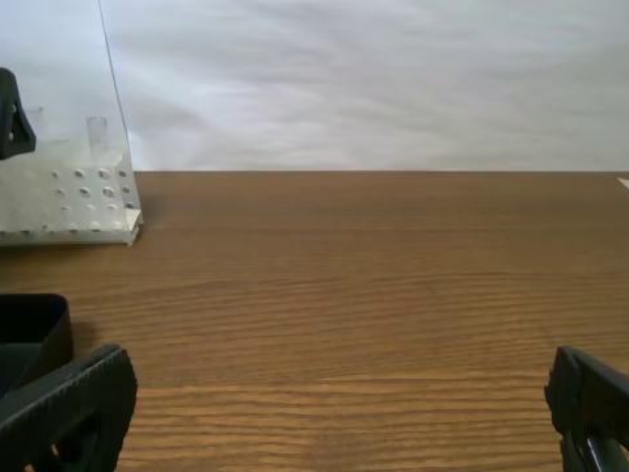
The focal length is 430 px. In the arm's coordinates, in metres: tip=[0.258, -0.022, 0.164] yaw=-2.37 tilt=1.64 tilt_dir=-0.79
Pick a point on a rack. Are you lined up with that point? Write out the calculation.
Rack: pixel (34, 203)
Where the gripper would land if lowered vertically: below the image
Error right in the image ≈ -0.317 m
Error up in the image ≈ 0.285 m
Image right, in the arm's axes = (cos(yaw), sin(yaw)) = (cos(-2.37), sin(-2.37)) = (-0.717, -0.697)
Image up, in the arm's axes = (-sin(yaw), cos(yaw)) = (0.697, -0.717)
Move = error right × image right + error up × image up = -0.317 × (-0.717, -0.697) + 0.285 × (0.697, -0.717) = (0.426, 0.017) m
New position = tip + move = (0.258, -0.022) + (0.426, 0.017) = (0.684, -0.005) m
Length of the move = √(0.426² + 0.017²) = 0.426 m
Lined up (within 0.02 m)? 0.426 ≥ 0.02, so no
